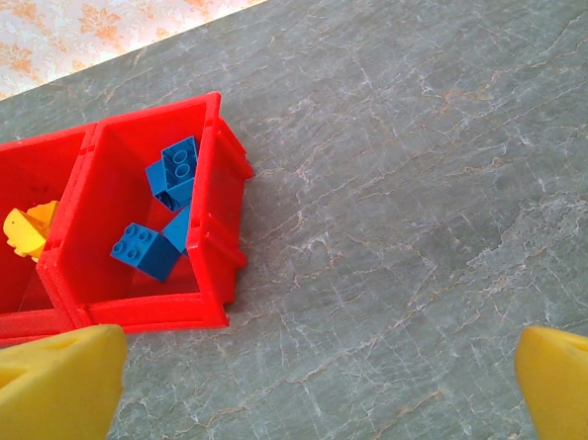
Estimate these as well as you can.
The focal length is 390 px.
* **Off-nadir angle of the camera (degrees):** 33
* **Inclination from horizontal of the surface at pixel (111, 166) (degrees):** 89
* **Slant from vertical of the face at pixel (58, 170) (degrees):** 4
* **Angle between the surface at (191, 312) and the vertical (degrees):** 38
